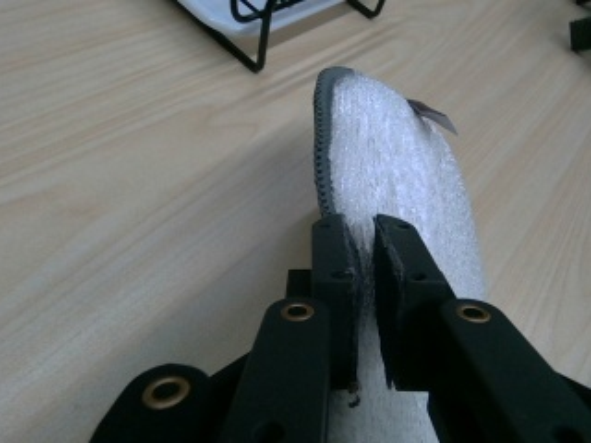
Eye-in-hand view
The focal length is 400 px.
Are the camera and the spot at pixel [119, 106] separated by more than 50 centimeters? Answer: nope
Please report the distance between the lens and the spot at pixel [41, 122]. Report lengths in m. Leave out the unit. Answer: 0.172
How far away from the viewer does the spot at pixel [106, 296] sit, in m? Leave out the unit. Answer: 0.142
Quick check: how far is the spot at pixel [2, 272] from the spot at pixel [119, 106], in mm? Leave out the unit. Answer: 84
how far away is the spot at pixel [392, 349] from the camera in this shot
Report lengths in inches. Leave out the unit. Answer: 3.2
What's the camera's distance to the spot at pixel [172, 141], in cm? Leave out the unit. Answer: 18.0
